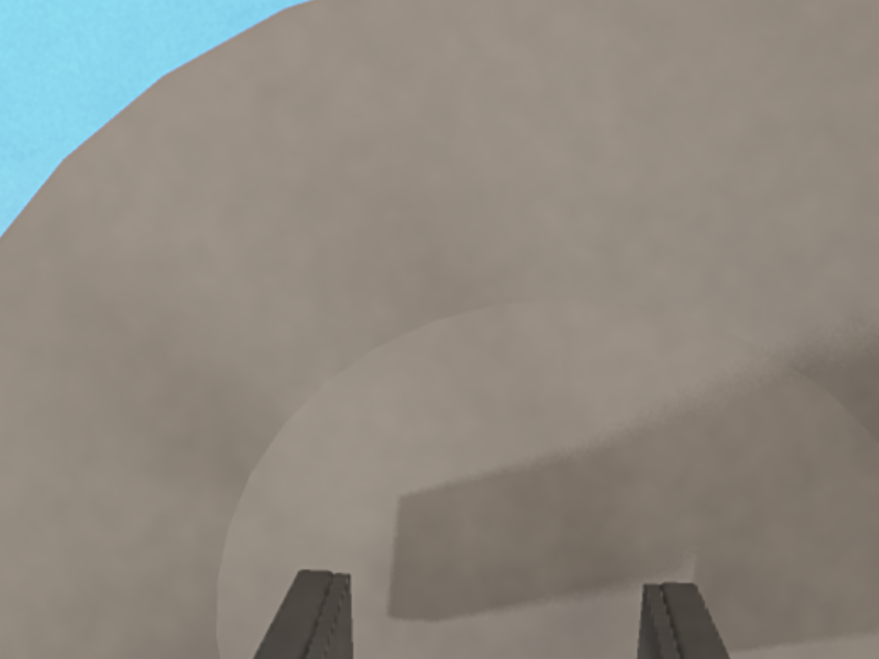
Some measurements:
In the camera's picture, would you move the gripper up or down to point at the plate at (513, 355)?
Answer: up
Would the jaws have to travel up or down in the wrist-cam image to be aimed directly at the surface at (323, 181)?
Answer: up
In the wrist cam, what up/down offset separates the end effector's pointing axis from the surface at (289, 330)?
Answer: 3.4cm up
